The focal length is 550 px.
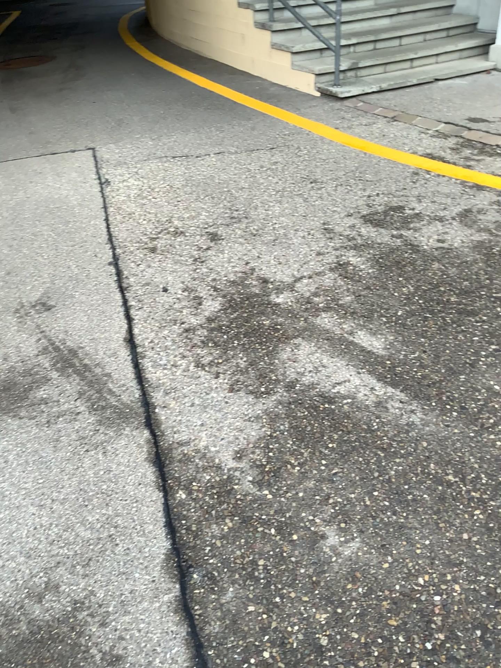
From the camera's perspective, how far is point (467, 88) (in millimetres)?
4859

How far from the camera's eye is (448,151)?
3750 millimetres

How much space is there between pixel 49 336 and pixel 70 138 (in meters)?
2.57

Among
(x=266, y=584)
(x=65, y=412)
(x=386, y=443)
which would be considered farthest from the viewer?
(x=65, y=412)

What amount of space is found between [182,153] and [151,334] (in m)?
2.07

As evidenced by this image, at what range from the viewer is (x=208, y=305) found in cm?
246

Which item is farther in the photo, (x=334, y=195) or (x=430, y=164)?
(x=430, y=164)

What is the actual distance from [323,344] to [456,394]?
21.0 inches

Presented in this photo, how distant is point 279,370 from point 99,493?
779 mm

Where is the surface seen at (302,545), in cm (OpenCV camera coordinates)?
(15, 60, 152)

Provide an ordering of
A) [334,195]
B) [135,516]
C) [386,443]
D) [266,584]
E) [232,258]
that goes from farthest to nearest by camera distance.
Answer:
[334,195] > [232,258] > [386,443] > [135,516] > [266,584]

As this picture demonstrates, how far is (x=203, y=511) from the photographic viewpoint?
1.63 metres

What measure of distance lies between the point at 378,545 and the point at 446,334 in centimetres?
99

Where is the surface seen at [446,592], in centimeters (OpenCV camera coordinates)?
(50, 67, 140)

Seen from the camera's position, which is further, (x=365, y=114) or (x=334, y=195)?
(x=365, y=114)

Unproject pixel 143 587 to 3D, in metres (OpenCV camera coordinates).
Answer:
(-0.28, 0.69, 1.47)

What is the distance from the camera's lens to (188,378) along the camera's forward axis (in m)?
2.09

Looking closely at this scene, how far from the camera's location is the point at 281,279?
260 cm

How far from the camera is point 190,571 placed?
1.49 m

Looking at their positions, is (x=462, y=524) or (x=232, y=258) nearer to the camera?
(x=462, y=524)

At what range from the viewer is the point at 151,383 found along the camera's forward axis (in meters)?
2.08

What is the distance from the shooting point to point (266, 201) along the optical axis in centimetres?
328

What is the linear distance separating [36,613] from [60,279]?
166 centimetres
